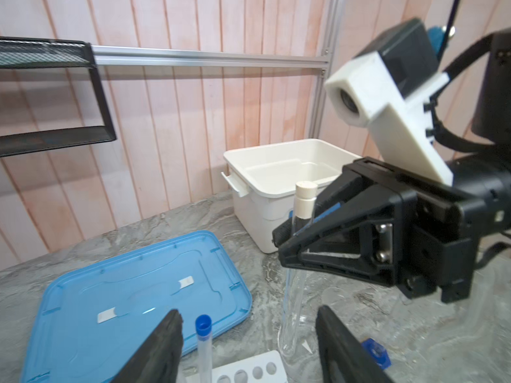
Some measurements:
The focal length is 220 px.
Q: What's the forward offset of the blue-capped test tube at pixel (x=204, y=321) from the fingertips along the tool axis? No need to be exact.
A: 8 cm
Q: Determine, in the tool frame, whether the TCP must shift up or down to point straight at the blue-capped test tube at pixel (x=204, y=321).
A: down
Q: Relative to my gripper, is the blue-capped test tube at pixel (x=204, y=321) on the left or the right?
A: left
